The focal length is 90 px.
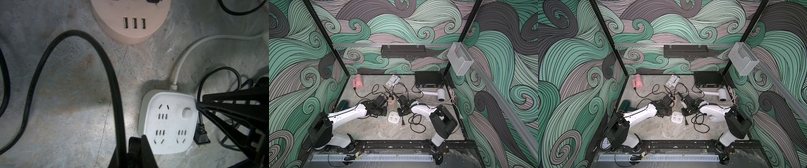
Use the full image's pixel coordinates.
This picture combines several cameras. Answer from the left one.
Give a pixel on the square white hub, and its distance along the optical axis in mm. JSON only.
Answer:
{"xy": [168, 123], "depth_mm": 152}

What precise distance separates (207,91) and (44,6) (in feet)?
1.016

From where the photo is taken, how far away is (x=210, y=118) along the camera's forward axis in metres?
0.143

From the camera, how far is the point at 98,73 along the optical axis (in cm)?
14.8

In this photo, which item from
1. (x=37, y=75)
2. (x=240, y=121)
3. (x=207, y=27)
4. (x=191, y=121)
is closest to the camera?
(x=240, y=121)

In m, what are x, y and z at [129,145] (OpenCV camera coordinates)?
(-0.002, 0.045, 0.076)

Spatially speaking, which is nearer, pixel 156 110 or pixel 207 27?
pixel 156 110

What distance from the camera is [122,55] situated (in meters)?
0.154

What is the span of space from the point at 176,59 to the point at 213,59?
0.092 meters

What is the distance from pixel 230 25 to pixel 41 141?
0.398m

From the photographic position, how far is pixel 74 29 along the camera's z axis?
13.4 centimetres

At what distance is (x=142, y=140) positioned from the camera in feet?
0.267

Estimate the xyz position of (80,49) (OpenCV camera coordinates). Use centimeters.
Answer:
(-7.7, -5.1, 13.9)

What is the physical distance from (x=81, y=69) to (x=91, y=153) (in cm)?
13.1

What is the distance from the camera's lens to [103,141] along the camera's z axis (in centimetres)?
16.1

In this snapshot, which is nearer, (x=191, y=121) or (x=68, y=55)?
(x=68, y=55)

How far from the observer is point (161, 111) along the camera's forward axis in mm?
147

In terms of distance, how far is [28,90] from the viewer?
5.11 inches
